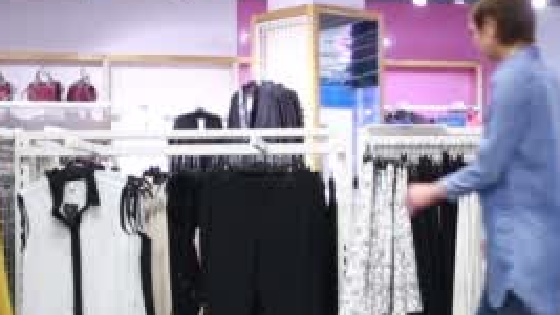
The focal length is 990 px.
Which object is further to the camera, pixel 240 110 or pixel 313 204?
pixel 240 110

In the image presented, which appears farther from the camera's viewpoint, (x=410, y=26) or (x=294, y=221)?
(x=410, y=26)

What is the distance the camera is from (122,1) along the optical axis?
9.97m

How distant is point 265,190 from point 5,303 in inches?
66.2

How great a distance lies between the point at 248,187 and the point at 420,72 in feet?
23.0

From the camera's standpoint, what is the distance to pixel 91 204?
3935 millimetres

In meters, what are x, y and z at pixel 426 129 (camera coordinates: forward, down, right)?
(3.79, -0.11, 0.57)

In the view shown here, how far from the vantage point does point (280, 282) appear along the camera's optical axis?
3.75 metres

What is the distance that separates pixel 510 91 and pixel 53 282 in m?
1.99

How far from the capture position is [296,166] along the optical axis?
403 centimetres

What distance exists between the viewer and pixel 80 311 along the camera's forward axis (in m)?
3.88

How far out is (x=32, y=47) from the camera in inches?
388

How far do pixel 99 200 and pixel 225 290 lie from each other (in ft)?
2.05

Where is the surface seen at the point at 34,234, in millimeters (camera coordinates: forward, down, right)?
(3934, 301, -957)

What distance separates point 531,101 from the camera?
9.33ft

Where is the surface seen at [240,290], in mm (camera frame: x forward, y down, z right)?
(3762, 507, -150)

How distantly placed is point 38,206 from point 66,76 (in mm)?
6129

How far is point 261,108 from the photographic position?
19.3ft

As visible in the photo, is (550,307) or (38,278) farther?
(38,278)

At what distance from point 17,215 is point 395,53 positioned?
6.90 metres

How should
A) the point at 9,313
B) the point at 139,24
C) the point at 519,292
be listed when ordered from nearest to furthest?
the point at 9,313 < the point at 519,292 < the point at 139,24

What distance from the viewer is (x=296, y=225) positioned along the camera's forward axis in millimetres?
3763

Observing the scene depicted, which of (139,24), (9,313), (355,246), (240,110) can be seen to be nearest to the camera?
(9,313)
